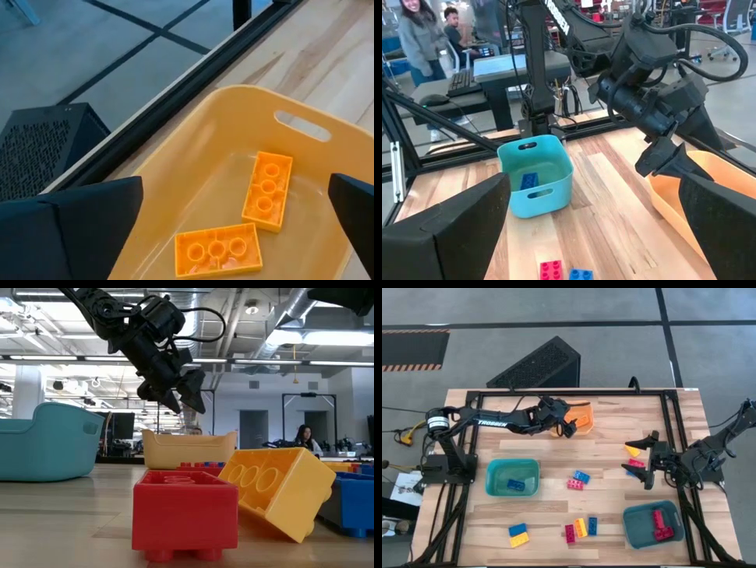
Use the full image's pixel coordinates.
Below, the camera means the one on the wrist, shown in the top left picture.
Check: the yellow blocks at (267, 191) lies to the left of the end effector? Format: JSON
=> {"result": false}
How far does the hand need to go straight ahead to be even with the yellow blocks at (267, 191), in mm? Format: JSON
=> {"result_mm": 92}
